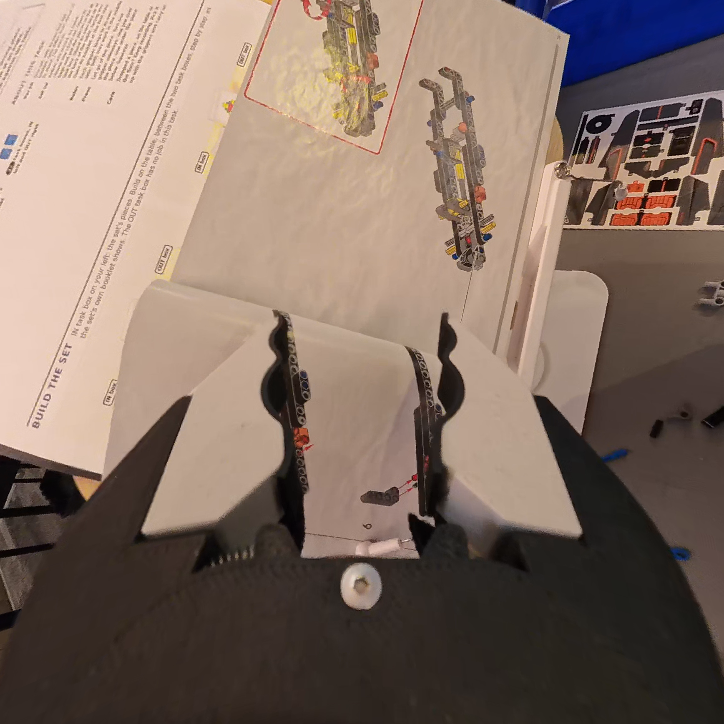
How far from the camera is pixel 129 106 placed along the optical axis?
0.191 meters

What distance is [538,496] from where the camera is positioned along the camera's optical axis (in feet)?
0.216

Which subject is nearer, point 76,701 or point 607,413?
point 76,701

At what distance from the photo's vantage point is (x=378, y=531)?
18.7 cm

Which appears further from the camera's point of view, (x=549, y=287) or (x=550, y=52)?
(x=550, y=52)

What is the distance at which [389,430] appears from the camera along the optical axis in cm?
17.3

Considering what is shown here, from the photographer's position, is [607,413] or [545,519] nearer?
[545,519]

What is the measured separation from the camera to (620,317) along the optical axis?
32.4 cm

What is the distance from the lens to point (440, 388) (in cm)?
10.9

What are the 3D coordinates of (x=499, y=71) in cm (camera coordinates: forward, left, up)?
(21.9, -9.3, 19.5)

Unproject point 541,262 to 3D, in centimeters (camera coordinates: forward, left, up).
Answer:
(20.2, -11.0, 6.1)

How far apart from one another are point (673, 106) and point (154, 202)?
0.499m

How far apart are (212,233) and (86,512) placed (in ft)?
0.494

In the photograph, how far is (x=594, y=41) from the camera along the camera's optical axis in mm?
350

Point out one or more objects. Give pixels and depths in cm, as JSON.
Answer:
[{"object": "open instruction booklet", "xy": [353, 195], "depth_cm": 19.4}]

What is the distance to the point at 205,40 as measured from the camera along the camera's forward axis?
192 mm

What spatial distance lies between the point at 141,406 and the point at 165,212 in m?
0.104

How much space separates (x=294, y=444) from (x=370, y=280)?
0.099 metres
